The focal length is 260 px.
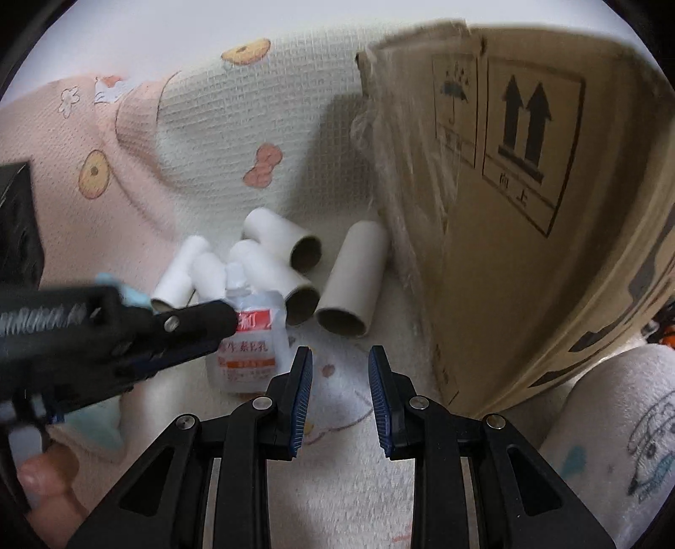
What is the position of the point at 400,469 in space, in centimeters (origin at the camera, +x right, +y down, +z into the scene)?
(4.2, 11.7, 12.9)

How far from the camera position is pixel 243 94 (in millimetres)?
207

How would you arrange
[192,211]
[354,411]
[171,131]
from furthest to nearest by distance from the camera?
[192,211]
[171,131]
[354,411]

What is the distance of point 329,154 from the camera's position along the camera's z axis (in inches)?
10.23

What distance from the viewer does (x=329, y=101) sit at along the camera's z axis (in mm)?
218

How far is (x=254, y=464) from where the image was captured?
0.168ft

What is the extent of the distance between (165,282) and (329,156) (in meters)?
0.223

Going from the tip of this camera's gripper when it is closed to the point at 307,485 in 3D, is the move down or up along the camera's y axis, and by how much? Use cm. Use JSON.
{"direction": "down", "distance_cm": 9.6}

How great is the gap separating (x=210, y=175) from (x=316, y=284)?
190 mm

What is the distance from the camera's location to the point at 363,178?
0.279 m

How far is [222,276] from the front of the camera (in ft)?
0.714

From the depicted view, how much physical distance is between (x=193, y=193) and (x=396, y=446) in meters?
0.339

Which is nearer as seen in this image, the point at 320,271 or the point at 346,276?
the point at 346,276

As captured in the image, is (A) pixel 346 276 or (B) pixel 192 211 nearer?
(A) pixel 346 276

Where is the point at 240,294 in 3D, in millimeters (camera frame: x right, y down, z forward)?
(-73, 9, 196)

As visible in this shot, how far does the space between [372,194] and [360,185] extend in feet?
0.058

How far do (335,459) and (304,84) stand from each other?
322 millimetres

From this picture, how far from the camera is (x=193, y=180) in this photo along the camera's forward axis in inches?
10.71

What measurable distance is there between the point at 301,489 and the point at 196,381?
129mm

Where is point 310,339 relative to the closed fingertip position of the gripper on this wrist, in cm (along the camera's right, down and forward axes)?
(-2.0, 0.8, 7.4)

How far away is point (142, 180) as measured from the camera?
25.3 cm

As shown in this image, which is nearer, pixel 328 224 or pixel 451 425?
pixel 451 425

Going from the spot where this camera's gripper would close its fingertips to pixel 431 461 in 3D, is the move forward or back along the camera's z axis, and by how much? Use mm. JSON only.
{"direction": "back", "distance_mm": 79}

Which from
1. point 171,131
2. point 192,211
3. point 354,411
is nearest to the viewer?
point 354,411

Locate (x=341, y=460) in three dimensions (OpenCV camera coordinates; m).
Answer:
(0.005, 0.116, 0.142)

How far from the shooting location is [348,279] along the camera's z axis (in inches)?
7.23

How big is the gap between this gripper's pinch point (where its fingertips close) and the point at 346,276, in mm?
70
